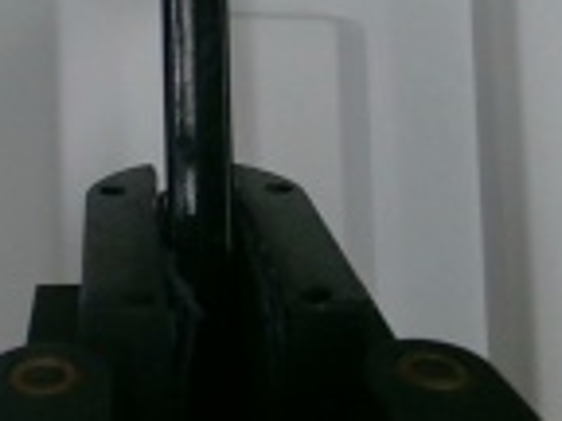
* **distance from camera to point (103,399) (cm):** 6.6
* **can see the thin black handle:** yes
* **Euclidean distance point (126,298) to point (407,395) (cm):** 2.6
